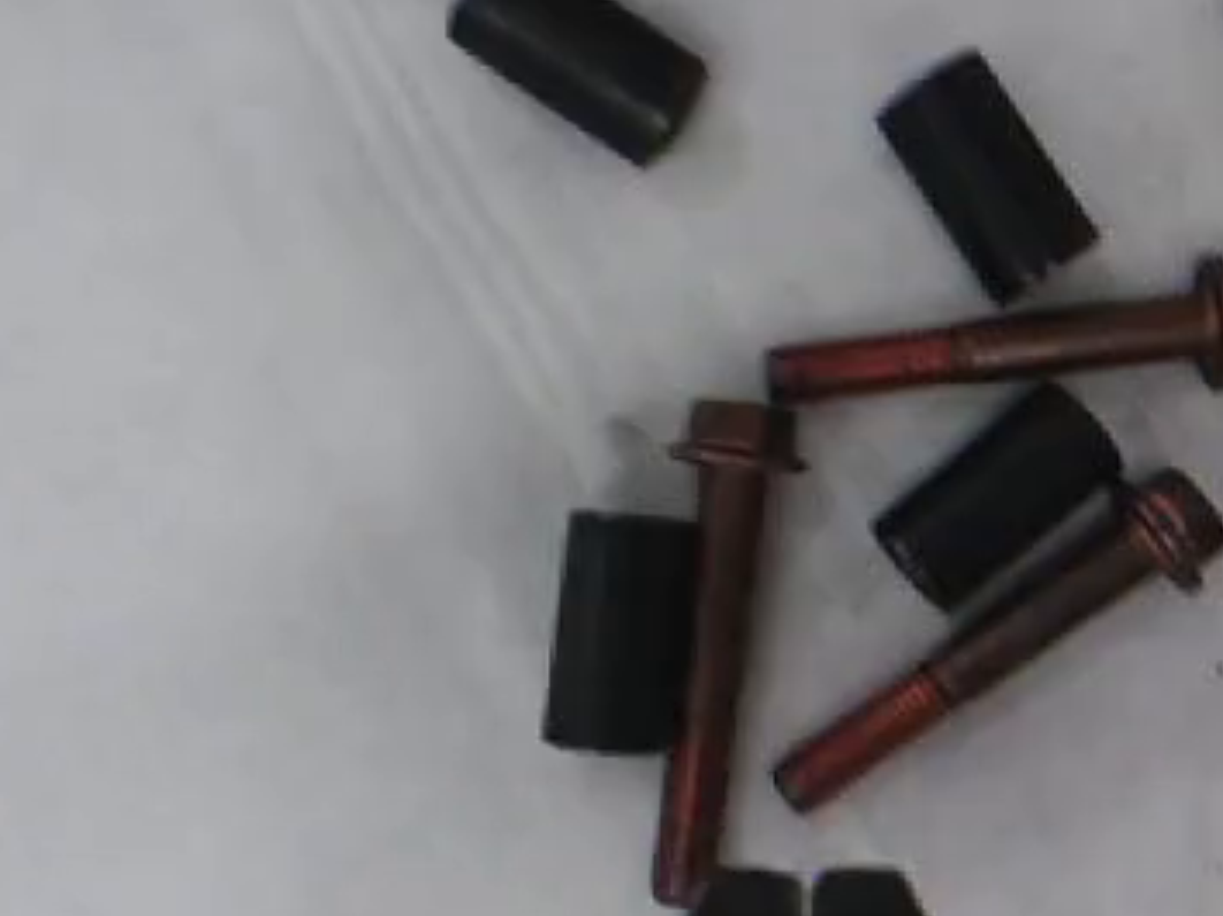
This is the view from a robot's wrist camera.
Along the camera's viewing axis, the sleeve is 23 centimetres out.
In reality, the sleeve is 2 centimetres wide.
Lengthwise, the sleeve comes in at around 3 centimetres.
